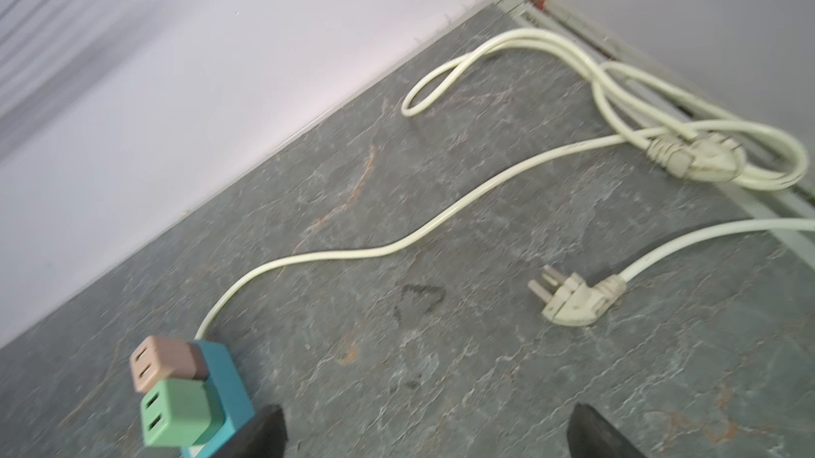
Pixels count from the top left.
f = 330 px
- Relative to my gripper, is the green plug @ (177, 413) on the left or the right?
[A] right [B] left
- [B]
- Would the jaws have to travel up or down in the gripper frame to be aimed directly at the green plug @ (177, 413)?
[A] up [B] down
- [B]
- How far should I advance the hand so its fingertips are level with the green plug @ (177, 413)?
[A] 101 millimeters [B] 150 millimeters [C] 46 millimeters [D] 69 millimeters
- [A]
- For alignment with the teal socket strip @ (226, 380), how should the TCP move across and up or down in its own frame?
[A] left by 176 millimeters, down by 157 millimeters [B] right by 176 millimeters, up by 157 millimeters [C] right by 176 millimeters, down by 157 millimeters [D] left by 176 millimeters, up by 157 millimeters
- [A]
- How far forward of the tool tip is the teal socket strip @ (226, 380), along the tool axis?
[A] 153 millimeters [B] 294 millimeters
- [A]
